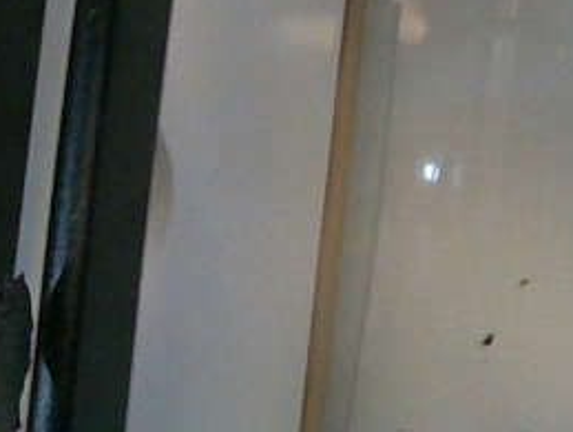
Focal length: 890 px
What is the Euclidean distance between the point at x=441, y=375 and the handle at pixel x=120, y=25?
1: 3.7 inches 2: 7.6 inches
2

From the camera, how far is the handle at pixel x=120, y=25?
1: 8.3 inches 2: 4.2 inches
2

What distance is the point at x=417, y=280 from the camera at?
1: 10.8 inches 2: 21.2 inches 3: 41.4 inches 4: 81.1 inches
1

